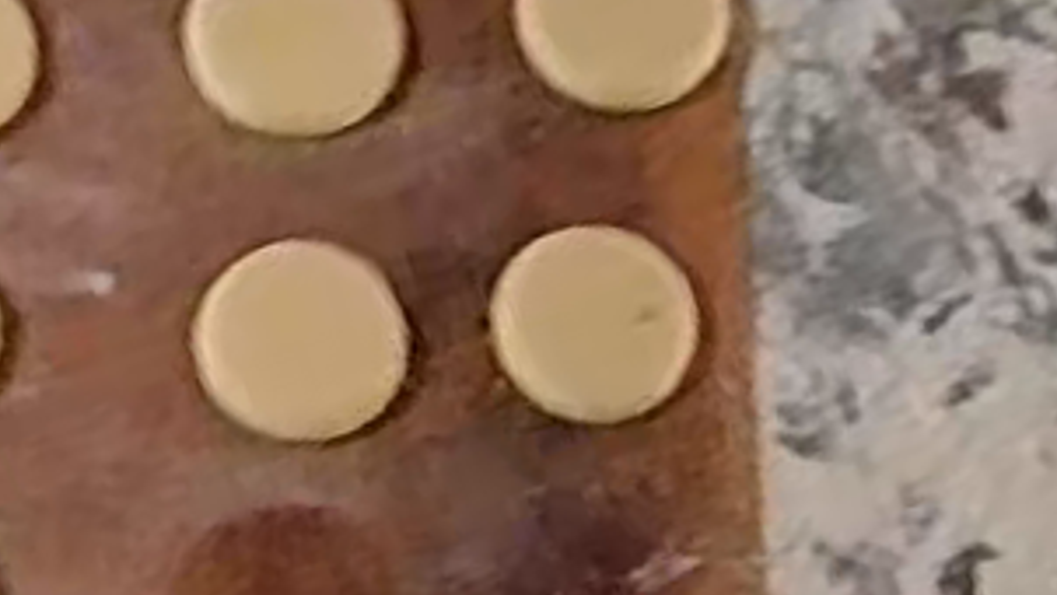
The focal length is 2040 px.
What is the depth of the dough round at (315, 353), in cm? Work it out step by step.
Opposite edges: (190, 341), (413, 341)
Actual size ~ 6.7 cm
Size in pixels = 413 - 190 = 223 px
Depth = focal length * actual size / size in pixels = 2040 * 6.7 / 223 = 61.3 cm
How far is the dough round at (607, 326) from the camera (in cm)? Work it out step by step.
Opposite edges: (487, 326), (701, 326)
Actual size ~ 6.6 cm
Size in pixels = 701 - 487 = 214 px
Depth = focal length * actual size / size in pixels = 2040 * 6.6 / 214 = 62.9 cm
